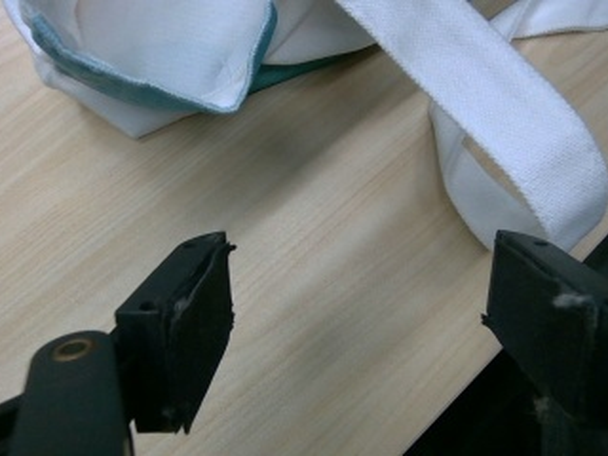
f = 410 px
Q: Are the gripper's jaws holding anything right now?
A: No, they're empty.
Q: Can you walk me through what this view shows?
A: Two dark, worn-looking gripper jaws sit apart at the lower left and right, above a pale wood-grain surface. Along the top lies a white fabric item with teal edging, and a wide white strip of cloth loops down on the right. Past the edge of the surface, the lower right corner is dark.
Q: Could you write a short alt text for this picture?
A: A black robot gripper reaches over a light wood-grain surface toward a white fabric item with teal trim.
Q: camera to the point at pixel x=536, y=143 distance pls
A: 3.9 inches
